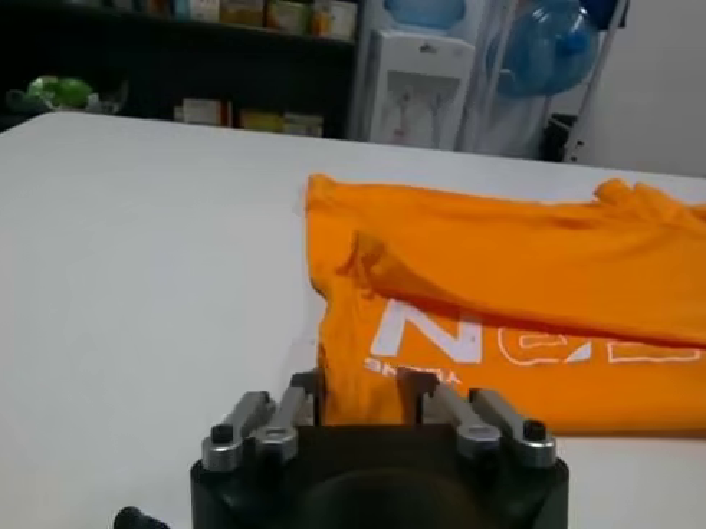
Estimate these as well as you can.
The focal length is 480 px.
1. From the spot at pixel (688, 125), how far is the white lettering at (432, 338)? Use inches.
88.2 inches
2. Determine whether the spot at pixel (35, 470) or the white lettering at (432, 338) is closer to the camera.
the spot at pixel (35, 470)
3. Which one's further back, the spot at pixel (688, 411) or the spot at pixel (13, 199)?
the spot at pixel (13, 199)
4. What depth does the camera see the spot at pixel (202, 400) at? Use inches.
8.3 inches
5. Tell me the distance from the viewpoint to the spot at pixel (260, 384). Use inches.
8.8 inches
